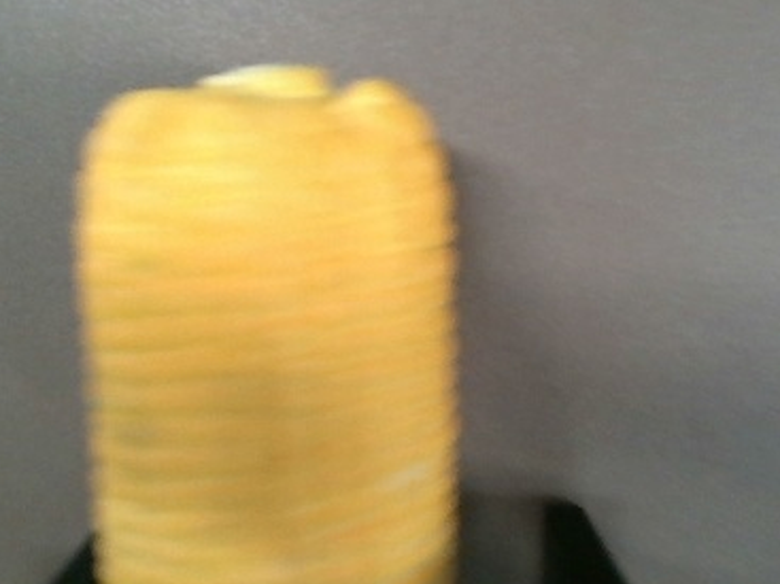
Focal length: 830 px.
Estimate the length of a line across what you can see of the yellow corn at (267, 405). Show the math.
Real size ≈ 5.2 cm
Opposite edges: (89, 407), (455, 403)
Apparent size = sqrt((455 - 89)^2 + (407 - 403)^2) = 366 px
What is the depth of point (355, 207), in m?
0.106
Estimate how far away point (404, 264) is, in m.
0.112
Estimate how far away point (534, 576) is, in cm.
14.6
